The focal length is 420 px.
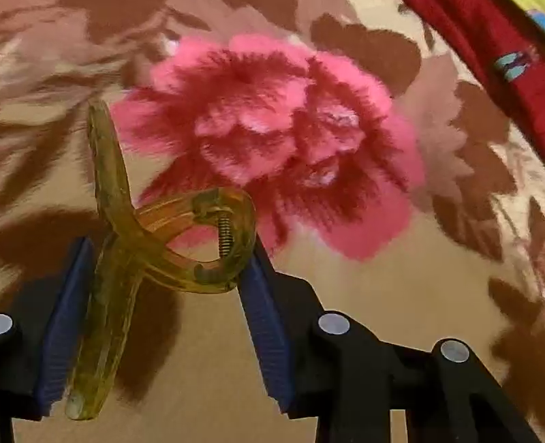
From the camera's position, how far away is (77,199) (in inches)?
6.97

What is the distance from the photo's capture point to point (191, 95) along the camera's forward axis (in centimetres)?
22.7

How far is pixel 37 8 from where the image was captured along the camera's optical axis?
22.3 cm

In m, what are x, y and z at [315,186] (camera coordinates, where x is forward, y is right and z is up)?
(0.232, 0.024, 0.019)

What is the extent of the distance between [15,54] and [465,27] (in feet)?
1.308

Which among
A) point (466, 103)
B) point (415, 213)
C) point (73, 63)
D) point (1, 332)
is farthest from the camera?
point (466, 103)

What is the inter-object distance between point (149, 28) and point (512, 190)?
300 millimetres

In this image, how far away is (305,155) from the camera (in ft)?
0.783

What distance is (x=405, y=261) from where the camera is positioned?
0.759 ft

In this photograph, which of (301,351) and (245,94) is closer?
(301,351)

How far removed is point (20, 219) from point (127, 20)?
16.0cm

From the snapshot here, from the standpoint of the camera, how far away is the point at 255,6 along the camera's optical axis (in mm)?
297

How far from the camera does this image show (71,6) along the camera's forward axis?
234mm

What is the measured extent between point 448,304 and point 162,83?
0.680ft

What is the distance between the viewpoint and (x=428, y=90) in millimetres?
323

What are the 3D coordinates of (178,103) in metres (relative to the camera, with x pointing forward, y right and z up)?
(0.222, -0.051, 0.065)

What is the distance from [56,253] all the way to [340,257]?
5.45 inches

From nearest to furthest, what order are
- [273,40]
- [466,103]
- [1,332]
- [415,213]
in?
[1,332], [415,213], [273,40], [466,103]

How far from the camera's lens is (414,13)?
38.3 cm

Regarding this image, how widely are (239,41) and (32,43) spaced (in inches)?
5.48

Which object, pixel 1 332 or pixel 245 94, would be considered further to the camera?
pixel 245 94

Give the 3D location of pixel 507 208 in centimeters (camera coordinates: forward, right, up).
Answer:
(28.4, 18.1, 0.1)

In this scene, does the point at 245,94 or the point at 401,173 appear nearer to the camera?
the point at 245,94
